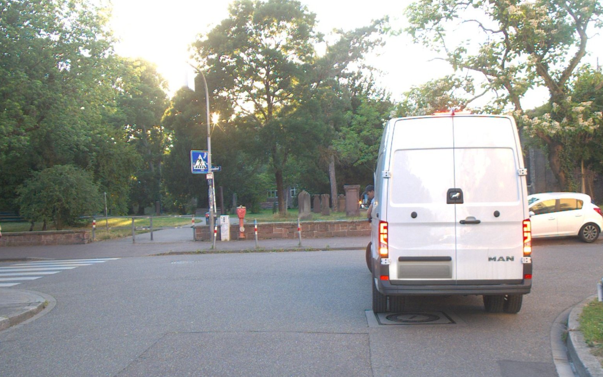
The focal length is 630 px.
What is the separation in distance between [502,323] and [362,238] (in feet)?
50.5

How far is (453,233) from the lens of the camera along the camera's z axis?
7.63 m

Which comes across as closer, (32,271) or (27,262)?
(32,271)

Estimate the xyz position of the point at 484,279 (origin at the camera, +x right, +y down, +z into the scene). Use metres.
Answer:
(2.23, 1.05, 7.55)

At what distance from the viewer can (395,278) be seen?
7703 millimetres

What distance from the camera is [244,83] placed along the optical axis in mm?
40620

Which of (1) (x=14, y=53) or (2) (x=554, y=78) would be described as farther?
(1) (x=14, y=53)

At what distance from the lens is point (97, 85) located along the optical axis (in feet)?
96.6

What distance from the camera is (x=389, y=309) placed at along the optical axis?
8650 mm

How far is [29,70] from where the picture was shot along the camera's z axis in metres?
26.3

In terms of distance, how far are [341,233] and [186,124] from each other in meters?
19.0

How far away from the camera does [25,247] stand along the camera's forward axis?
83.8 feet

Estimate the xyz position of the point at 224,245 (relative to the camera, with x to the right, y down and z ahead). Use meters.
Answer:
(-2.76, 1.95, 22.73)

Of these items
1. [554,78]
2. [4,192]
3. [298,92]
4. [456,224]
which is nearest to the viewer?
[456,224]

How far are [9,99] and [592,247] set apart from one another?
24.0m

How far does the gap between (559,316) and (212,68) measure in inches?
1322

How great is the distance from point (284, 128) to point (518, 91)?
66.4 ft

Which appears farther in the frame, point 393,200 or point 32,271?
point 32,271

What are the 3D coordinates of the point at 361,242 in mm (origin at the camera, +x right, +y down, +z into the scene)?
(2119, 1797, 21959)

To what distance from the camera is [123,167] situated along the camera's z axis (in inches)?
1467

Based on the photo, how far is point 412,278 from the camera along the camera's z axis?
7.69 m

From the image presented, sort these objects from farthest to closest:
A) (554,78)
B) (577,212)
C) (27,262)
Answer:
1. (554,78)
2. (27,262)
3. (577,212)

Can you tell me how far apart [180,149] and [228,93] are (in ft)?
91.1
